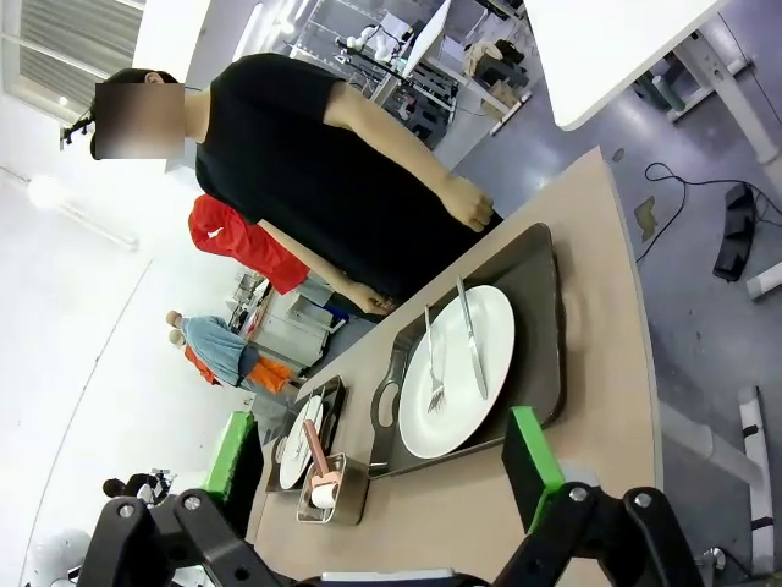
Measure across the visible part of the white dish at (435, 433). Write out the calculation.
Actual size ~ 25.3 cm
Opposite edges: (415, 455), (498, 290)
Size in the image = sqrt((498 - 415)**2 + (455 - 290)**2) = 185 px
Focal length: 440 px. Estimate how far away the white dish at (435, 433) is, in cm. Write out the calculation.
Depth = focal length * actual size / size in the image = 440 * 25.3 / 185 = 60.2 cm
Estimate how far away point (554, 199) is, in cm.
61.3
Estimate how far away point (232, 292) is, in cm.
521.4
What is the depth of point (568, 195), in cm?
58.2
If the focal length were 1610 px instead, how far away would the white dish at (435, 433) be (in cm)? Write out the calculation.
Depth = focal length * actual size / size in the image = 1610 * 25.3 / 185 = 220.2 cm
